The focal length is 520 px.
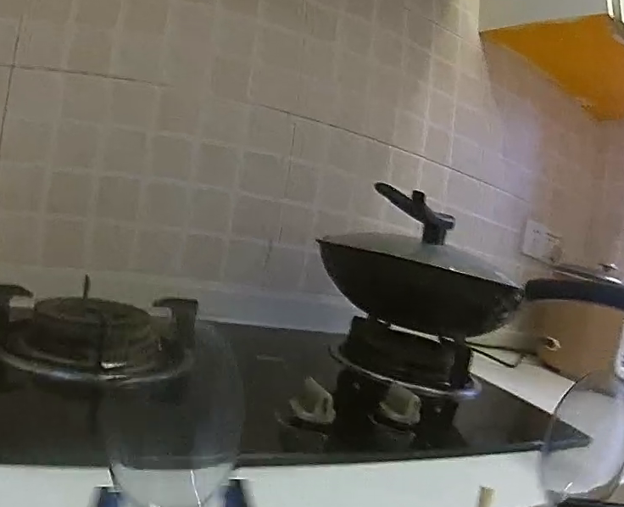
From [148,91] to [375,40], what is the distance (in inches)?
17.66

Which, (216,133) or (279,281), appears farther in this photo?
(279,281)

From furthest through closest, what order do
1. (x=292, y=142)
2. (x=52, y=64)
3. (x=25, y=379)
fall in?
1. (x=292, y=142)
2. (x=52, y=64)
3. (x=25, y=379)

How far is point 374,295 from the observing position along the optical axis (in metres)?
0.64

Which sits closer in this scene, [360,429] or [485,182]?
[360,429]

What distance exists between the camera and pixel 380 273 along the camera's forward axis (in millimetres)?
609

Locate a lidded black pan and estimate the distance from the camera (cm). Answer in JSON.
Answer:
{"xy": [412, 286], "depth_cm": 59.8}

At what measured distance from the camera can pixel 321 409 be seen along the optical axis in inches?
16.41

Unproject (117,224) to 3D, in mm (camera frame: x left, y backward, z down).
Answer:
(292, -759, -51)

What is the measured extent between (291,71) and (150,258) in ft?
1.32

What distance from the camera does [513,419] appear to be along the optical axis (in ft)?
1.94

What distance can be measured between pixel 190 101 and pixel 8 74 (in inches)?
11.15

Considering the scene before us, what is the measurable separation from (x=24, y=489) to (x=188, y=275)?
1.965 feet

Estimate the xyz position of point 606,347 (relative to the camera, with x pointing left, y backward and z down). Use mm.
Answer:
(-660, -1007, 156)

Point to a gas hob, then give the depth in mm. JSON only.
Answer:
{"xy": [90, 337], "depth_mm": 460}

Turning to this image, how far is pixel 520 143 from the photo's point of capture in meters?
1.18

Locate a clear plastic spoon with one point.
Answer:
(170, 422)

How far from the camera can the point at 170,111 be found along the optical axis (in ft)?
2.56

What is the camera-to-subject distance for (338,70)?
3.014 feet

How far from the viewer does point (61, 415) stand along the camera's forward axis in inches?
13.15
